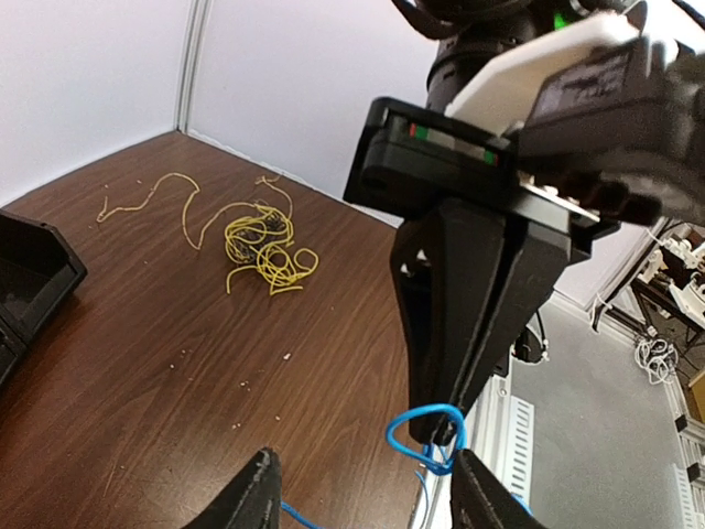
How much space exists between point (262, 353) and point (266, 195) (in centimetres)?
33.3

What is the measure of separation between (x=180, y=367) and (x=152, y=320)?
71mm

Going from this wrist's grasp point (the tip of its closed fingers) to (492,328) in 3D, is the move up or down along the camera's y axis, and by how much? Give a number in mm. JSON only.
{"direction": "up", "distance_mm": 37}

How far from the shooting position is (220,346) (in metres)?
0.373

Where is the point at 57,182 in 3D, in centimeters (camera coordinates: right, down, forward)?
(-51.8, -15.8, 47.2)

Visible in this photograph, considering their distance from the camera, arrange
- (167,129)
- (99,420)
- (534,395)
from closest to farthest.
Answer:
(99,420) < (534,395) < (167,129)

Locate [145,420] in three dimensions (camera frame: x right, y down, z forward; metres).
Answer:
(-0.196, 0.132, 0.281)

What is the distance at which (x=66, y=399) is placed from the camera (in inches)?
10.22

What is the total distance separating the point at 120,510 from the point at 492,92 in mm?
355

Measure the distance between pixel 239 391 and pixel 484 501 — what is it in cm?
31.9

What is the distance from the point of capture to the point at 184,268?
437 mm

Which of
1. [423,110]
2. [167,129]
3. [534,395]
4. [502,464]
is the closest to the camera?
[423,110]

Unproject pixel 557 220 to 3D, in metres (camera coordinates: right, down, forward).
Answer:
(0.062, -0.017, 0.106)

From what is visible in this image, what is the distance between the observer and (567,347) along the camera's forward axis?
0.565 meters

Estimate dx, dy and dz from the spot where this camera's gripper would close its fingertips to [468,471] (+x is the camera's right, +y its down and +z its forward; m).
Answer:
(0.024, -0.006, -0.015)

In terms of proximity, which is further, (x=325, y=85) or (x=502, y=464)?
(x=325, y=85)

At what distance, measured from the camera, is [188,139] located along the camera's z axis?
704 millimetres

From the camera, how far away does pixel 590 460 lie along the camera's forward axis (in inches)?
15.37

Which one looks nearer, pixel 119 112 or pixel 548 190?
pixel 548 190

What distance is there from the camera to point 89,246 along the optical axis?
1.327 ft

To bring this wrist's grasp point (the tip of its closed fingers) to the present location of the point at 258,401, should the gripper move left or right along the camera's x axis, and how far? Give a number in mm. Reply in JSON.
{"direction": "left", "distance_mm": 102}

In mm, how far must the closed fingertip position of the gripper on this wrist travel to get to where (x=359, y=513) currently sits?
247

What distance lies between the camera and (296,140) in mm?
706

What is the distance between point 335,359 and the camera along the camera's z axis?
0.410m

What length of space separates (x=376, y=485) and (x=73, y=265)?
1.279ft

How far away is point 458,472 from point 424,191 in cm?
7.9
